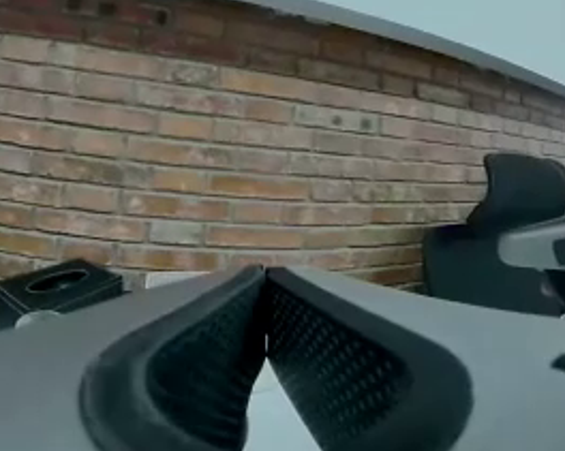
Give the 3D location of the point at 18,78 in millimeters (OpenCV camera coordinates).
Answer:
(-537, -257, 478)

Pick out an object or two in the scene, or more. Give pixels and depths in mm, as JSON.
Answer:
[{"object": "box", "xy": [54, 293], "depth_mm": 472}]

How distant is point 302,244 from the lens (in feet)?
2.627

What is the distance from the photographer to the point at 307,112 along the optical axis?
0.709 m

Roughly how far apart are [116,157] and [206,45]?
304mm

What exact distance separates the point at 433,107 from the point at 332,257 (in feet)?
1.662

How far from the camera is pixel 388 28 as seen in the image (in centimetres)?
62.0

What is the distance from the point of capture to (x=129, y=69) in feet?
1.806

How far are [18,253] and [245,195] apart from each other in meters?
0.510

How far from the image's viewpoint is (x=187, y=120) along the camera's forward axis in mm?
624

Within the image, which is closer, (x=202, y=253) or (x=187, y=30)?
(x=187, y=30)

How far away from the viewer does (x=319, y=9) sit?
0.548m

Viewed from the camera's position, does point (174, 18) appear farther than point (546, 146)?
No

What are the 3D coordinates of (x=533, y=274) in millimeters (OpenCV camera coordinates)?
(671, 176, 797)

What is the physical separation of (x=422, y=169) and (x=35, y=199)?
96.1 centimetres

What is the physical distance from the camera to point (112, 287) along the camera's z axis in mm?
564

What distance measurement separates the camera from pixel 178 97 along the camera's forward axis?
1.975 ft

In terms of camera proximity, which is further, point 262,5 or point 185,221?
point 185,221
